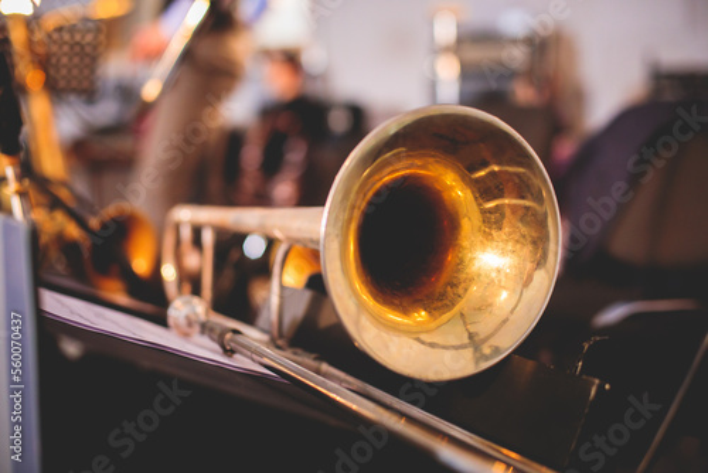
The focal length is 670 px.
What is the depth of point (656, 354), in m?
0.656
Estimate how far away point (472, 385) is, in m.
0.574
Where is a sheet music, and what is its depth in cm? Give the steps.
Position in the image: (140, 333)
Opposite edges: (41, 299), (279, 378)
Span in pixels = sqrt((279 - 41)^2 + (378 - 299)^2) = 251 px
True span: about 22.0 cm
Distance from the camera = focal length * true span / span in pixels = 670 * 22.0 / 251 = 58.7 cm
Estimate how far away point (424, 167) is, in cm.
63.1
